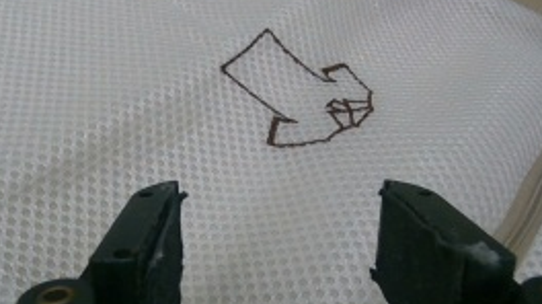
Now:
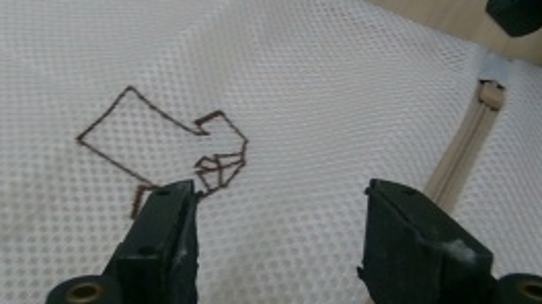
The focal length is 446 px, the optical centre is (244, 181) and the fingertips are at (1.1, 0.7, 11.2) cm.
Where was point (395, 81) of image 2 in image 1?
[507, 59]
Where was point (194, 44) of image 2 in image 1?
[323, 0]
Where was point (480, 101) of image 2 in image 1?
out of view
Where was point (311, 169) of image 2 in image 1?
[429, 122]
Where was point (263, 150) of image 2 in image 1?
[387, 102]
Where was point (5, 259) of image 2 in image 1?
[146, 169]
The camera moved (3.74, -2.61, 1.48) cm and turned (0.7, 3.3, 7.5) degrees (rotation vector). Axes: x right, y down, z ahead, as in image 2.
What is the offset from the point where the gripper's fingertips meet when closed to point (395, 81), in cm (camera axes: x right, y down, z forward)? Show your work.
Same point in image 1: (507, 59)
Lens distortion: small
Without the rotation = (507, 59) rotated by (-0.7, -3.3, -7.5) degrees = (456, 38)
Parallax in x = 456 - 395 = 61 px
Pixels from centre = 456 - 244 = 212 px
Depth = (focal length * move right - pixels from centre * move ahead) / parallax = (446 * 3.74 - 212 * 1.48) / 61 = (1668.04 - 313.76) / 61 = 1354.28 / 61 = 22.2 cm
Right of the camera = (x - centre x) * depth / focal length = (395 - 244) * 22.2 / 446 = 7.5 cm
Down from the camera = (y - centre y) * depth / focal length = (81 - 181) * 22.2 / 446 = -5.0 cm
Offset = (right, down, depth) - fingertips = (7.5, -5.0, 22.2) - (1.1, 0.7, 11.2) = (6.4, -5.7, 11.0) cm
Would the fingertips close on that exact spot? no
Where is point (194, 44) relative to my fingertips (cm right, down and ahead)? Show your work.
Same point in image 1: (323, 0)
Lens distortion: small
Without the rotation = (323, 0) rotated by (-0.7, -3.3, -7.5) degrees = (273, 1)
Parallax in x = 273 - 194 = 79 px
Pixels from centre = 273 - 244 = 29 px
Depth = (focal length * move right - pixels from centre * move ahead) / parallax = (446 * 3.74 - 29 * 1.48) / 79 = (1668.04 - 42.92) / 79 = 1625.12 / 79 = 20.6 cm
Right of the camera = (x - centre x) * depth / focal length = (194 - 244) * 20.6 / 446 = -2.3 cm
Down from the camera = (y - centre y) * depth / focal length = (44 - 181) * 20.6 / 446 = -6.3 cm
Offset = (right, down, depth) - fingertips = (-2.3, -6.3, 20.6) - (1.1, 0.7, 11.2) = (-3.4, -7.0, 9.4) cm
Would the fingertips close on that exact spot? no
